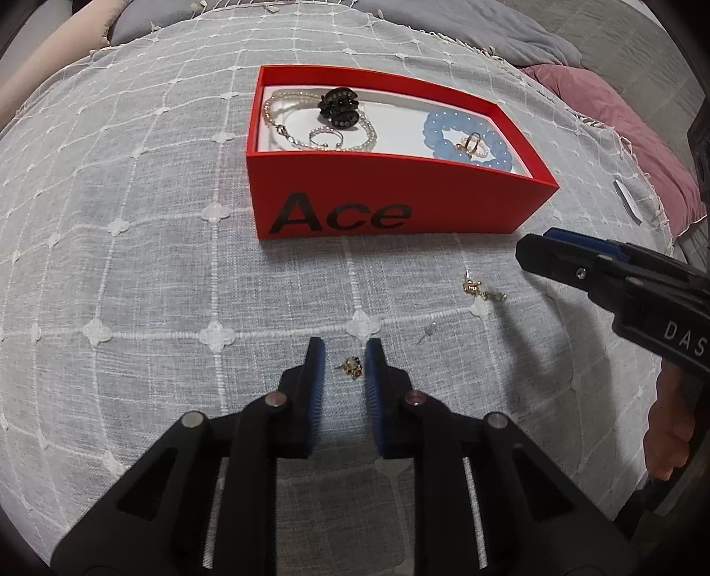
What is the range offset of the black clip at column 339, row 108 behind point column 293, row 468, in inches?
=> 1.3
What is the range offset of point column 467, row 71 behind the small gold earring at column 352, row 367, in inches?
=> 6.4
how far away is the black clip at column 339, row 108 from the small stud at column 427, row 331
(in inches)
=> 5.0
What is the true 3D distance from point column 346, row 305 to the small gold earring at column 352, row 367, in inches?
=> 1.2
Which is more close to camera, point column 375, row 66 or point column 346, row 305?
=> point column 346, row 305
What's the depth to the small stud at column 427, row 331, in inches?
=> 5.2
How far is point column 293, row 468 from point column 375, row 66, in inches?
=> 15.0
